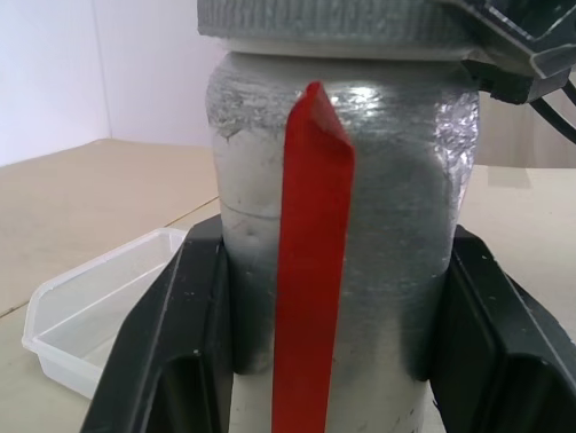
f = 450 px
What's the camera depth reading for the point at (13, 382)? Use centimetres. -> 21.7 cm
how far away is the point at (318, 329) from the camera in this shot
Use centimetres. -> 6.7 cm
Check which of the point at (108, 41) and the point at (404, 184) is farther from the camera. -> The point at (108, 41)
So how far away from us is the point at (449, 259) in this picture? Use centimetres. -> 7.4 cm
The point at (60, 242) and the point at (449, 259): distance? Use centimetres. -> 37.9 cm
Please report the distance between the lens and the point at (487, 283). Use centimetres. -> 6.9 cm
